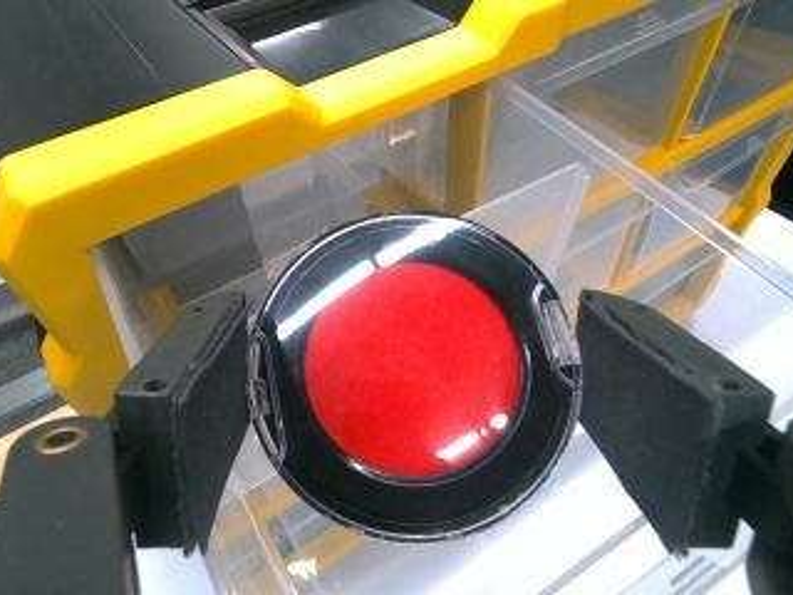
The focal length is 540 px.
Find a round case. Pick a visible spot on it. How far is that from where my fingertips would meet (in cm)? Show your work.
Where the fingertips would meet: at (404, 328), depth ≈ 11.2 cm
Round case: at (412, 373), depth ≈ 8.2 cm
Forward = object depth - fingertip depth = 8.2 - 11.2 = -3.0 cm
Right of the fingertips ≈ -0.2 cm
Down from the fingertips ≈ 0.5 cm
Total distance = sqrt(forward^2 + right^2 + down^2) = sqrt((-3.0)^2 + (-0.2)^2 + 0.5^2) = 3.0 cm
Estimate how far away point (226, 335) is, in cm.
8.6
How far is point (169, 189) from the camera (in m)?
0.116
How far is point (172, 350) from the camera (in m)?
0.079
